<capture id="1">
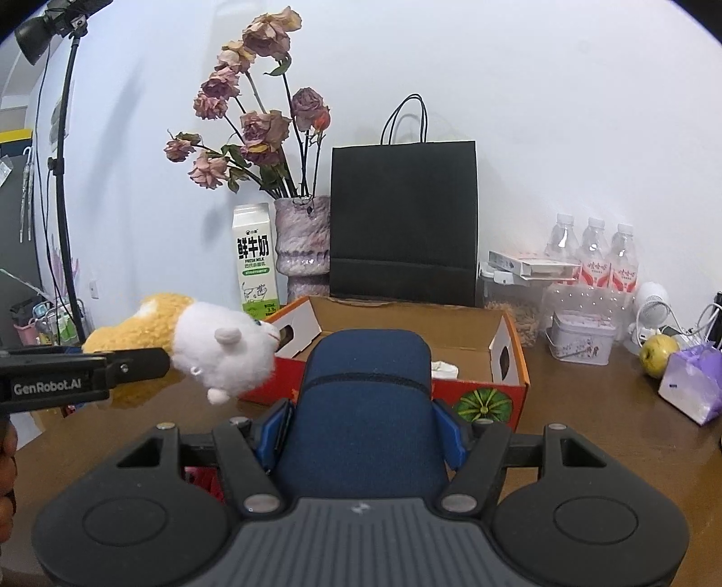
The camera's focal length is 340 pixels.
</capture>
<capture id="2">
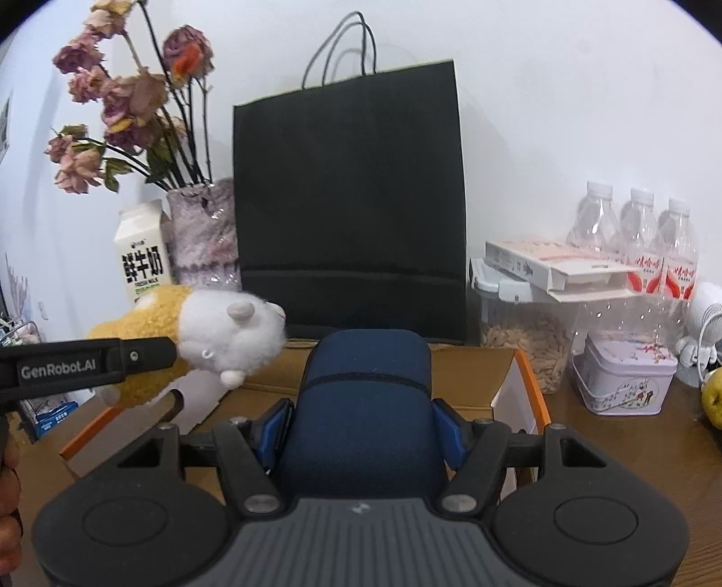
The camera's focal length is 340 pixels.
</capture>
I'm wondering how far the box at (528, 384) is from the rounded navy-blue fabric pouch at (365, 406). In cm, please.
17.4 centimetres
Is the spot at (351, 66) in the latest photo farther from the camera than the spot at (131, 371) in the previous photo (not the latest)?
yes
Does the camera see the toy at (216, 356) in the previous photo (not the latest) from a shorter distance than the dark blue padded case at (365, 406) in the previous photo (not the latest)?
no
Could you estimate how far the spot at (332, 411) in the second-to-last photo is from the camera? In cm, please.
11.6 centimetres
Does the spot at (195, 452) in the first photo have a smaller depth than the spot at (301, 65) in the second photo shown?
yes
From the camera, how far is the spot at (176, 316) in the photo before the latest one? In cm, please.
19.4 centimetres
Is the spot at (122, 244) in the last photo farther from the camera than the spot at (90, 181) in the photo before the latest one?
no
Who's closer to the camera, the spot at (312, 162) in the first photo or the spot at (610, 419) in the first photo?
the spot at (610, 419) in the first photo
